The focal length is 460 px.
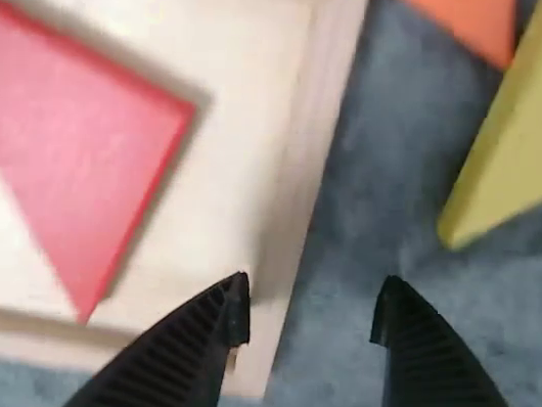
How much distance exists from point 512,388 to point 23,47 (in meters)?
0.173

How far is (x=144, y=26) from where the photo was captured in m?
0.109

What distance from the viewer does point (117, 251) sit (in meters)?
0.130

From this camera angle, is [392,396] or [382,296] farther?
[382,296]

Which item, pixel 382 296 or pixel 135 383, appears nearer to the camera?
pixel 135 383

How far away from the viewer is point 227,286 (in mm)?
119

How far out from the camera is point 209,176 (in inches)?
4.90

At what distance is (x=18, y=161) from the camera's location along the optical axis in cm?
12.0

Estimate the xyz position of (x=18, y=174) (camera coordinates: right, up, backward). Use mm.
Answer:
(-66, 8, -122)

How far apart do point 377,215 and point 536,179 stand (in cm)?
3.8

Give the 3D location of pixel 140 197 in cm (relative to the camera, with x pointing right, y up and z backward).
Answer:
(-3.4, 0.1, -12.3)

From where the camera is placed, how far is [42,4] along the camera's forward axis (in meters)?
0.108

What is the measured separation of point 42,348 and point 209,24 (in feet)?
0.350

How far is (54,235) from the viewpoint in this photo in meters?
0.129

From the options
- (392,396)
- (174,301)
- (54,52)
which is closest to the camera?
(392,396)

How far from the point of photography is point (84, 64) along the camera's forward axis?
109 millimetres

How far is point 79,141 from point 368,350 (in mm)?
105

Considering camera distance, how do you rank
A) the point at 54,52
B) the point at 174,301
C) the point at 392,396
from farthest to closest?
the point at 174,301 → the point at 54,52 → the point at 392,396

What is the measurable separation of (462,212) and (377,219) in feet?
0.072

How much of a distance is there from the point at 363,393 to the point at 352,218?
6.6cm

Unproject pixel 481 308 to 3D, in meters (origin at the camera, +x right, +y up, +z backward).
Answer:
(0.063, -0.031, -0.139)

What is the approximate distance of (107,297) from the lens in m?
0.142

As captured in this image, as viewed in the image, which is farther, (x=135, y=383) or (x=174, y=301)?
(x=174, y=301)
